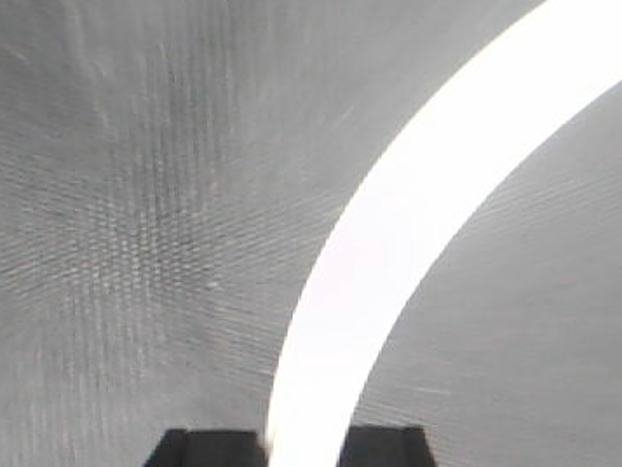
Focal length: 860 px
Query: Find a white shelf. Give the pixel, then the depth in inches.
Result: Not in frame.
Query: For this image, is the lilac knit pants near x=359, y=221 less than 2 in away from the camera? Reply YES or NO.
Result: No lilac knit pants in this image.
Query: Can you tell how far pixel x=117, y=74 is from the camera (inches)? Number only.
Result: 7.5
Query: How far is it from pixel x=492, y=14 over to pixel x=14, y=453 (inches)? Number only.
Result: 6.0
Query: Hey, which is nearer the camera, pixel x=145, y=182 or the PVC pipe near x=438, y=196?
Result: PVC pipe near x=438, y=196
